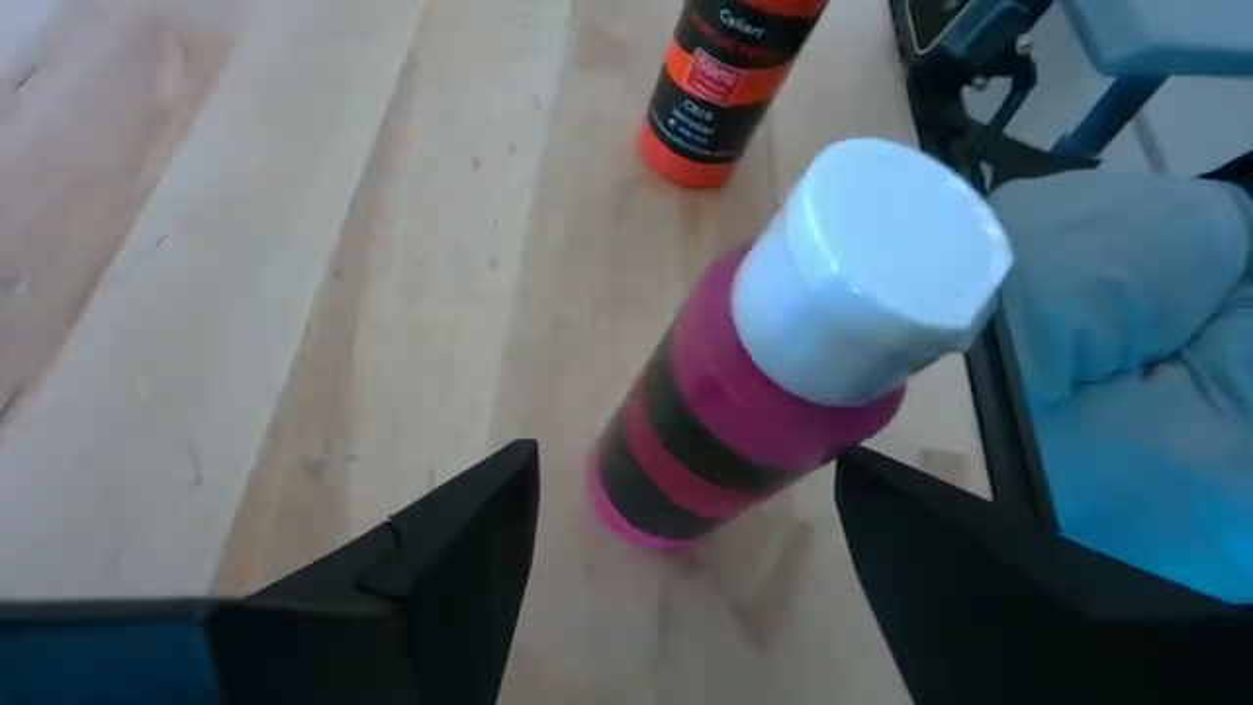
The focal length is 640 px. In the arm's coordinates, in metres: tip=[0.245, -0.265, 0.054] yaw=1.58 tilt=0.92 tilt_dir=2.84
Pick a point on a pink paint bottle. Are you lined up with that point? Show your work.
Pink paint bottle: pixel (786, 373)
Spot straight below the gripper: (690, 468)
Error right in the picture ≈ -0.005 m, ignoring height (the point only appears right of the landing spot because of the viewpoint)
Error up in the picture ≈ -0.002 m
Picture right, in the arm's axes = (cos(yaw), sin(yaw)) = (cos(1.58), sin(1.58)) = (-0.009, 1.000)
Picture up, in the arm's axes = (-sin(yaw), cos(yaw)) = (-1.000, -0.009)
Move = error right × picture right + error up × picture up = -0.005 × (-0.009, 1.000) + (-0.002) × (-1.000, -0.009) = (0.002, -0.005) m
Target = tip + move = (0.245, -0.265) + (0.002, -0.005) = (0.247, -0.270) m
Distance to move = √(0.002² + (-0.005)²) = 0.005 m
Lined up (within 0.02 m)? 0.005 < 0.02, so yes
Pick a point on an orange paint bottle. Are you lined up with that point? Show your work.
Orange paint bottle: pixel (723, 89)
Spot straight below the gripper: (690, 468)
Error right in the picture ≈ 0.015 m
Error up in the picture ≈ 0.106 m
Picture right, in the arm's axes = (cos(yaw), sin(yaw)) = (cos(1.58), sin(1.58)) = (-0.009, 1.000)
Picture up, in the arm's axes = (-sin(yaw), cos(yaw)) = (-1.000, -0.009)
Move = error right × picture right + error up × picture up = 0.015 × (-0.009, 1.000) + 0.106 × (-1.000, -0.009) = (-0.106, 0.014) m
Target = tip + move = (0.245, -0.265) + (-0.106, 0.014) = (0.139, -0.251) m
Distance to move = √((-0.106)² + 0.014²) = 0.107 m
Lined up (within 0.02 m)? 0.107 ≥ 0.02, so no
